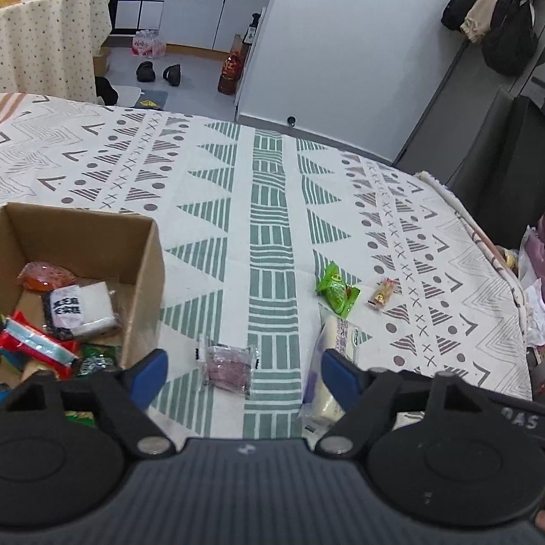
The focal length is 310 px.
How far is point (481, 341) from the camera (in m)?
0.380
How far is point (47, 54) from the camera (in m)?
0.519
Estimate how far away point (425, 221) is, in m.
0.520
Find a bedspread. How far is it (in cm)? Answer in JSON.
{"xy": [271, 201], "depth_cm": 44.8}
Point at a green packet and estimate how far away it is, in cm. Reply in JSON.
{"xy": [338, 291], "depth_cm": 34.3}
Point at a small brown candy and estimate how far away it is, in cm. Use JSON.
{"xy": [382, 293], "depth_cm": 37.4}
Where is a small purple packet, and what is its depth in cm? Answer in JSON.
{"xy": [229, 369], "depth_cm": 25.7}
